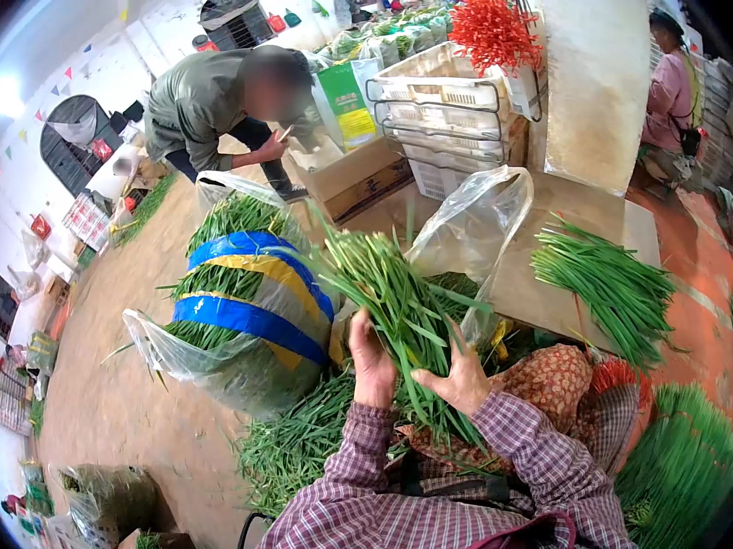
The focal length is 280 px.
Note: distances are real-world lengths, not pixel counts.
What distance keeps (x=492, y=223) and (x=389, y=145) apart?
2.094ft

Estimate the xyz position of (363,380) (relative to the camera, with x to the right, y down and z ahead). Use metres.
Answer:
(-0.004, 0.147, 0.371)

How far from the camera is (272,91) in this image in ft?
2.58

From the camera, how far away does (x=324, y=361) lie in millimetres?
795

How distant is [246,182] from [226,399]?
1.823 ft

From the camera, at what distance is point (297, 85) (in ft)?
2.57

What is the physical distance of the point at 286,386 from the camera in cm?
67.6

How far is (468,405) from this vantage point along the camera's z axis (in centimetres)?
30.9

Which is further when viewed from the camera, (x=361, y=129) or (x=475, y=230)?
(x=361, y=129)

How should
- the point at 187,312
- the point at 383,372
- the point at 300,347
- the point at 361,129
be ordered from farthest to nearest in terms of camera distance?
the point at 361,129
the point at 300,347
the point at 187,312
the point at 383,372

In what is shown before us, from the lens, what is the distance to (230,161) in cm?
96.6

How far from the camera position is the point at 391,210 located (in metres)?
1.25

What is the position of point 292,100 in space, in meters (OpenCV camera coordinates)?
(-0.260, -0.627, 0.849)

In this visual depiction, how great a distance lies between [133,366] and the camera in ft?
4.26

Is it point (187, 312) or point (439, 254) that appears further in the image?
point (439, 254)

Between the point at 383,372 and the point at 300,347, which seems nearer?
the point at 383,372

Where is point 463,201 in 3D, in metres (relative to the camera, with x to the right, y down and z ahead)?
(0.194, -0.147, 0.529)

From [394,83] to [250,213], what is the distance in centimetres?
63.0

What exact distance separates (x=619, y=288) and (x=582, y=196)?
36.6 centimetres

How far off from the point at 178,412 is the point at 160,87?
1.45 metres

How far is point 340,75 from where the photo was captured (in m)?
1.05

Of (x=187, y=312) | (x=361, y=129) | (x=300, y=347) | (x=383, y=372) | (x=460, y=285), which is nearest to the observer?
(x=383, y=372)

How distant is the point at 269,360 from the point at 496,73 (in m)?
0.95
